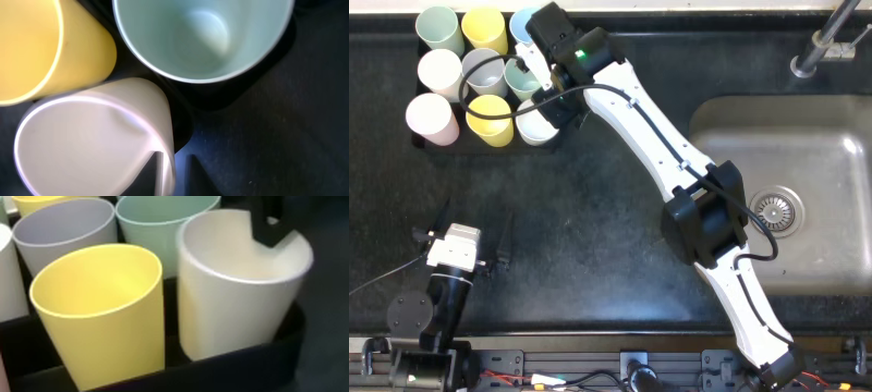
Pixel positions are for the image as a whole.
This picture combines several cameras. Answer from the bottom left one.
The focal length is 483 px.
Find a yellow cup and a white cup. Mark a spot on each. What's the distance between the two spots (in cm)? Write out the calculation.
Yellow cup: pixel (100, 314), depth ≈ 24.4 cm
White cup: pixel (233, 300), depth ≈ 26.1 cm
Offset across the image ≈ 7.1 cm
Depth offset = 26.1 − 24.4 = 1.7 cm
Total distance = √(offset across the image² + depth offset²) = √(7.1² + 1.7²) = 7.3 cm
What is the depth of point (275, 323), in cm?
28.0
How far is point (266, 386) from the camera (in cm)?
29.7
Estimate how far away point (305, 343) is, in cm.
33.1
